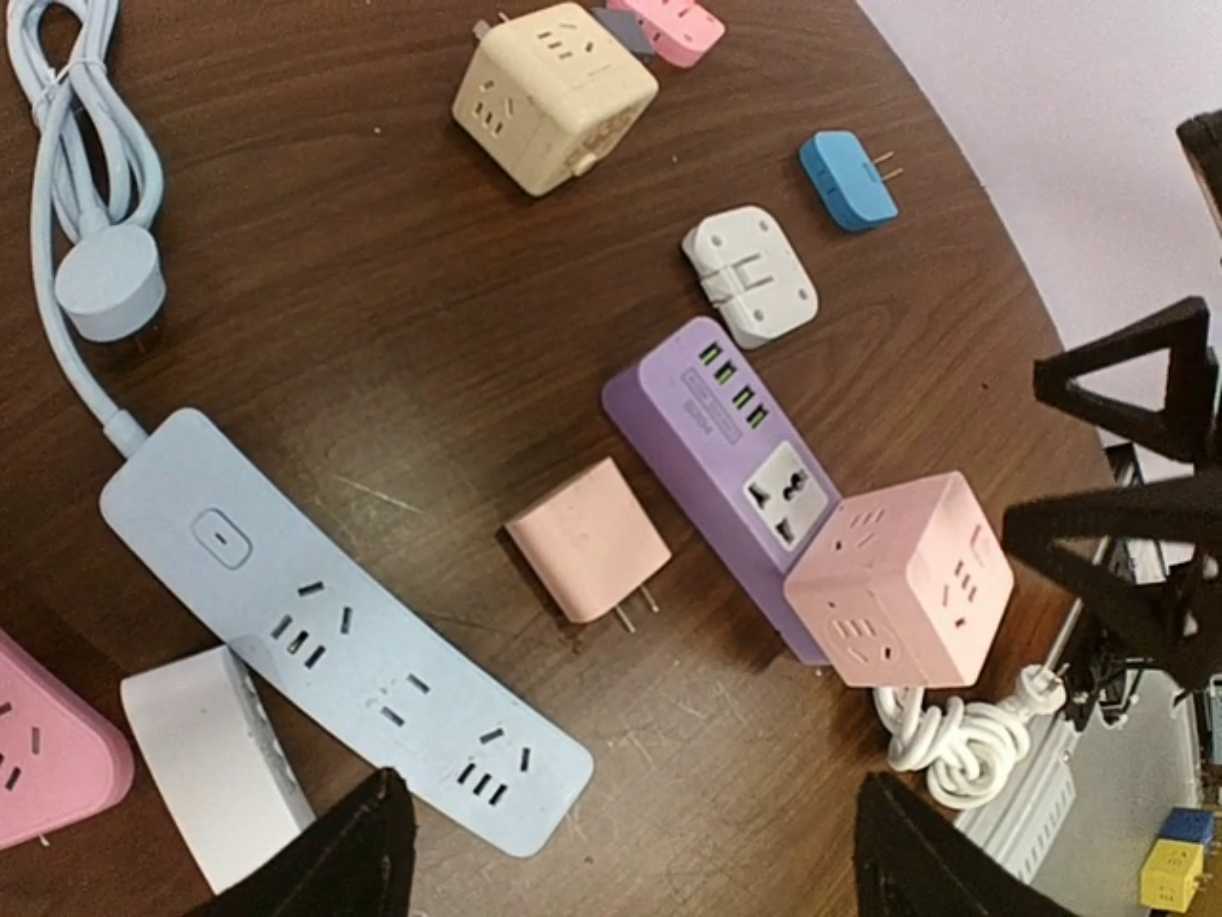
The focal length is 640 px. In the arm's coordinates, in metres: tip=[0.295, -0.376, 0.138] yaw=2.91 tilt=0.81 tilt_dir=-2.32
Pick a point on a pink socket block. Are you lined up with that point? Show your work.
Pink socket block: at (902, 587)
Spot straight below the gripper: (477, 726)
Error right in the picture ≈ 0.118 m
Error up in the picture ≈ 0.042 m
Picture right, in the arm's axes = (cos(yaw), sin(yaw)) = (cos(2.91), sin(2.91)) = (-0.973, 0.230)
Picture up, in the arm's axes = (-sin(yaw), cos(yaw)) = (-0.230, -0.973)
Move = error right × picture right + error up × picture up = 0.118 × (-0.973, 0.230) + 0.042 × (-0.230, -0.973) = (-0.124, -0.014) m
Target = tip + move = (0.295, -0.376) + (-0.124, -0.014) = (0.171, -0.390) m
Length of the move = √((-0.124)² + (-0.014)²) = 0.125 m
Lined up (within 0.02 m)? 0.125 ≥ 0.02, so no
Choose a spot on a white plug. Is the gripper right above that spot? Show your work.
White plug: at (739, 253)
Spot straight below the gripper: (477, 726)
Error right in the picture ≈ 0.112 m
Error up in the picture ≈ 0.202 m
Picture right, in the arm's axes = (cos(yaw), sin(yaw)) = (cos(2.91), sin(2.91)) = (-0.973, 0.230)
Picture up, in the arm's axes = (-sin(yaw), cos(yaw)) = (-0.230, -0.973)
Move = error right × picture right + error up × picture up = 0.112 × (-0.973, 0.230) + 0.202 × (-0.230, -0.973) = (-0.155, -0.171) m
Target = tip + move = (0.295, -0.376) + (-0.155, -0.171) = (0.140, -0.547) m
Length of the move = √((-0.155)² + (-0.171)²) = 0.231 m
Lined up (within 0.02 m)? 0.231 ≥ 0.02, so no
